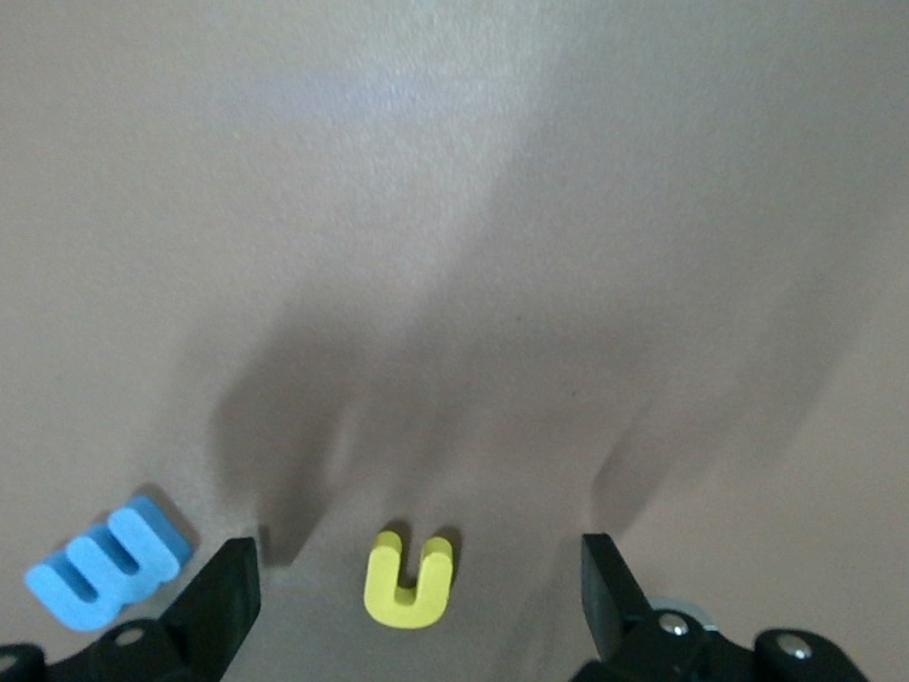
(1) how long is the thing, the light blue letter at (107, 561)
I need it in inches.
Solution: 1.5 inches
